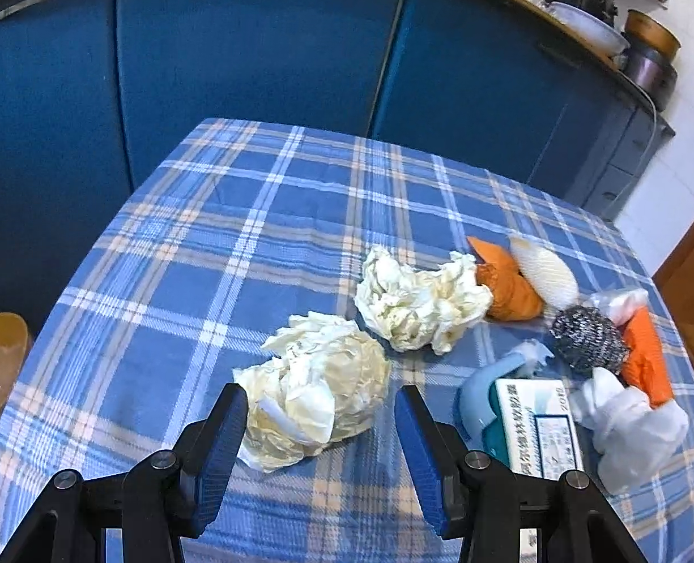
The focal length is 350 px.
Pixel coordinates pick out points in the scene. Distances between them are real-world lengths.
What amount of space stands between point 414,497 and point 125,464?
12.7 cm

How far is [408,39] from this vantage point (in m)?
0.426

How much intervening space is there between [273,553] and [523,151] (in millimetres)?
832

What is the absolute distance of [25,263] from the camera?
427 millimetres

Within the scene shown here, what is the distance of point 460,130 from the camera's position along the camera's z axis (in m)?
0.592

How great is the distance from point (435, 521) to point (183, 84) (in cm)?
49.9

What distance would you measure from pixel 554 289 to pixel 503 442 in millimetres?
92

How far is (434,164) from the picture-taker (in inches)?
13.78

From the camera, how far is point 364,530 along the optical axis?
11.6 cm

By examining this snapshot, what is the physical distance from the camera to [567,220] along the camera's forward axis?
13.66 inches

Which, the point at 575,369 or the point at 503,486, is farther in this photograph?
the point at 575,369

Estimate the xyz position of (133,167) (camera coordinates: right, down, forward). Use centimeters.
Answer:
(-30.9, -17.3, 42.6)

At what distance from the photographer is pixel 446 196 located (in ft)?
1.006

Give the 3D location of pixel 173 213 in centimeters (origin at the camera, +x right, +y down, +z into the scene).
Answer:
(-12.2, -5.0, 22.2)

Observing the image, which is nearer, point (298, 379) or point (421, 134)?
point (298, 379)

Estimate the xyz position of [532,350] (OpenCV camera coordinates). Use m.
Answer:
(0.105, 0.037, 0.174)

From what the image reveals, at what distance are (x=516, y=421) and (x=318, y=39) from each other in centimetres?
48.2

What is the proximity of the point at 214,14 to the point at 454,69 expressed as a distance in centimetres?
37.9

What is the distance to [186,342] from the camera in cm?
15.9

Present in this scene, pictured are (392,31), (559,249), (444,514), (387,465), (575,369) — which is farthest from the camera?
(392,31)

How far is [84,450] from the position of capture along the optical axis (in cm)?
10.8

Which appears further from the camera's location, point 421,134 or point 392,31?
point 421,134

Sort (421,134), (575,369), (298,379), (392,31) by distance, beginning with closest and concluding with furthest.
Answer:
(298,379) < (575,369) < (392,31) < (421,134)
